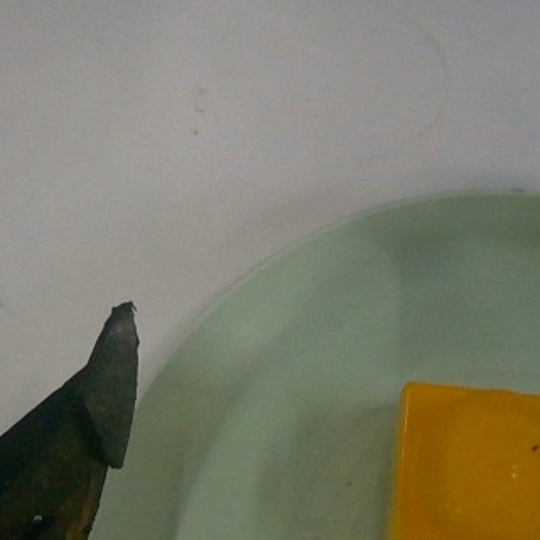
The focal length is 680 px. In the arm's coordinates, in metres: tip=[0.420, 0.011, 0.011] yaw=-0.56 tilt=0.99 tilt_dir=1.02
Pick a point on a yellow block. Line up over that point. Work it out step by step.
Yellow block: at (483, 522)
Where the gripper would land: (397, 449)
Error right in the image ≈ 0.010 m
Error up in the image ≈ -0.018 m
Image right, in the arm's axes = (cos(yaw), sin(yaw)) = (cos(-0.56), sin(-0.56)) = (0.847, -0.531)
Image up, in the arm's axes = (-sin(yaw), cos(yaw)) = (0.531, 0.847)
Move = error right × image right + error up × image up = 0.010 × (0.847, -0.531) + (-0.018) × (0.531, 0.847) = (-0.001, -0.021) m
New position = tip + move = (0.420, 0.011) + (-0.001, -0.021) = (0.419, -0.010) m
Distance to move = √((-0.001)² + (-0.021)²) = 0.021 m
Lined up before moving (within 0.02 m)? 0.021 ≥ 0.02, so no
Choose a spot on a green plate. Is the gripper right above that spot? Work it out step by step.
Green plate: at (284, 370)
Where the gripper would land: (397, 449)
Error right in the image ≈ -0.027 m
Error up in the image ≈ 0.019 m
Image right, in the arm's axes = (cos(yaw), sin(yaw)) = (cos(-0.56), sin(-0.56)) = (0.847, -0.531)
Image up, in the arm's axes = (-sin(yaw), cos(yaw)) = (0.531, 0.847)
Move = error right × image right + error up × image up = -0.027 × (0.847, -0.531) + 0.019 × (0.531, 0.847) = (-0.013, 0.030) m
New position = tip + move = (0.420, 0.011) + (-0.013, 0.030) = (0.407, 0.041) m
Distance to move = √((-0.013)² + 0.030²) = 0.033 m
Lined up (within 0.02 m)? 0.033 ≥ 0.02, so no
